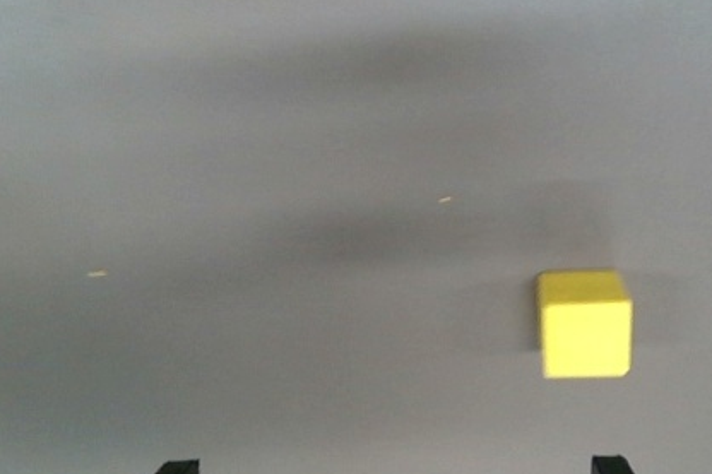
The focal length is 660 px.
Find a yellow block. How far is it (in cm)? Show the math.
Location: (586, 310)
Edges: (585, 269), (585, 377)
Size in pixels = 377 - 269 = 108 px
True size ~ 6.8 cm
Distance from the camera = focal length * true size / size in pixels = 660 * 6.8 / 108 = 41.6 cm
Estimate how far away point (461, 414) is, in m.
0.474
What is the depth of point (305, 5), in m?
0.386
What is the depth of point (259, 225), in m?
0.436
